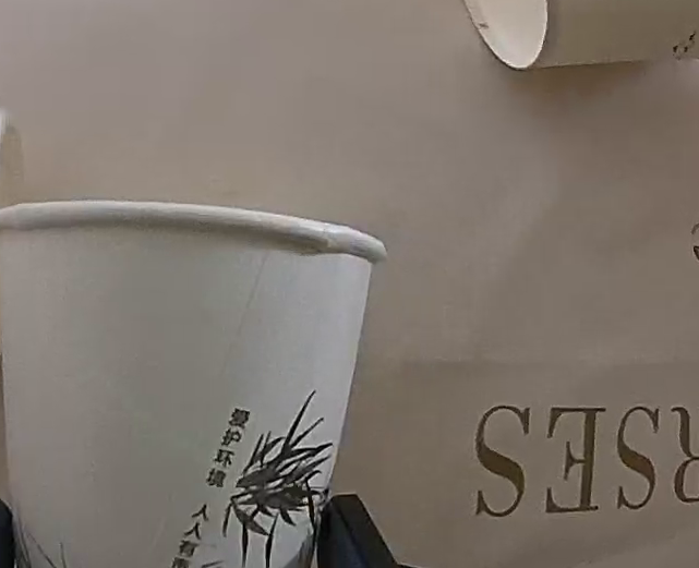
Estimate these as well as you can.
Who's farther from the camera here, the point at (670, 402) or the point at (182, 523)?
the point at (670, 402)
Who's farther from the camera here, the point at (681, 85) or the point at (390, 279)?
the point at (681, 85)
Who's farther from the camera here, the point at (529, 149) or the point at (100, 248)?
the point at (529, 149)
